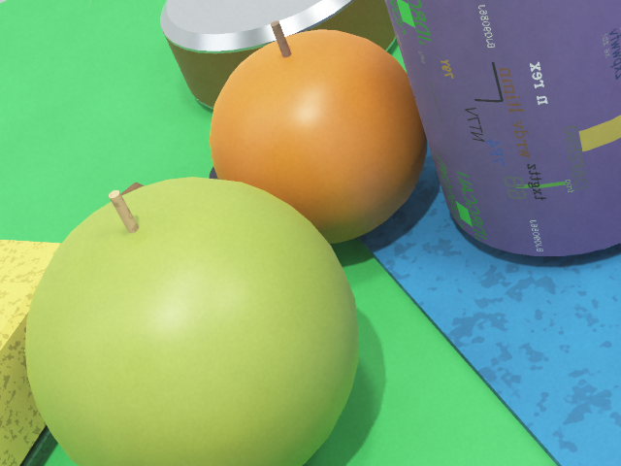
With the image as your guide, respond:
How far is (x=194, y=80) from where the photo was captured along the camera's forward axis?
386 millimetres

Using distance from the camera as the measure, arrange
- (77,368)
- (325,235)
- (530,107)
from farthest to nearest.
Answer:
1. (325,235)
2. (530,107)
3. (77,368)

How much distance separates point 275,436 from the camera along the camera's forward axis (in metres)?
0.227

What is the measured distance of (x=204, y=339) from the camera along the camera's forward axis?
0.217 m

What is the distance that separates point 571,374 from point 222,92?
0.397 ft

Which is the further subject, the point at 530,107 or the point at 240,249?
the point at 530,107

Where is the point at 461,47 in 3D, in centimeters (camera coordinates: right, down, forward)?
(3.4, -4.2, 24.2)

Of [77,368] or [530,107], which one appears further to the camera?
[530,107]

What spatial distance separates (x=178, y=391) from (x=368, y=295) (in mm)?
95

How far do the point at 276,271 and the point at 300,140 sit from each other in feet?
0.200

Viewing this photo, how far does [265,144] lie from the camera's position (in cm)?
28.1

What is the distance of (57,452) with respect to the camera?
29.2 centimetres

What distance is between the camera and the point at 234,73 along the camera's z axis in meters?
0.301

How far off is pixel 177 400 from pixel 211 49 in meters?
0.178

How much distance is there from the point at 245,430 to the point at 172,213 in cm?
4.9

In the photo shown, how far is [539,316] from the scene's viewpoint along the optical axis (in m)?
0.271

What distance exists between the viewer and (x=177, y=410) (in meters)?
0.217

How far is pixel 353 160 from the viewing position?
280 mm

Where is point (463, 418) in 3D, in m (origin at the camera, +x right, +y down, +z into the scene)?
(0.037, 0.045, 0.258)

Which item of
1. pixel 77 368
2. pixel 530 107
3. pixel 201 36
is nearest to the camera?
pixel 77 368

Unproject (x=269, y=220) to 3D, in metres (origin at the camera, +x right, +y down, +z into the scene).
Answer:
(-0.009, -0.003, 0.236)

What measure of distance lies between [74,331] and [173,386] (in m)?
0.025
